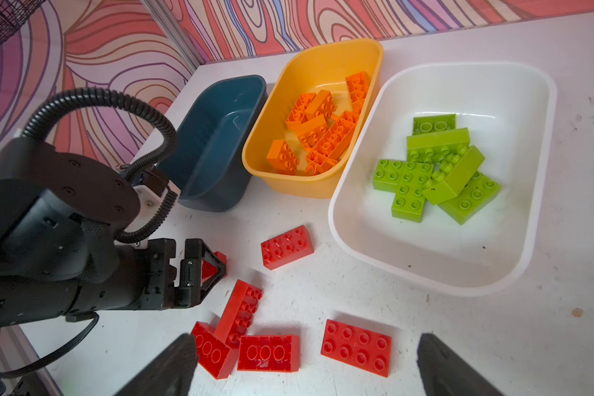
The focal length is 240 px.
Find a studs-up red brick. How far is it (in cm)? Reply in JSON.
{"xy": [353, 345], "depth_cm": 22.7}
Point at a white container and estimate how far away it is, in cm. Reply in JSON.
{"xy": [466, 260], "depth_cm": 23.9}
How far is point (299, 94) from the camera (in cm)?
43.3
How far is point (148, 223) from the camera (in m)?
0.205
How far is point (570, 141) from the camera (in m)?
0.255
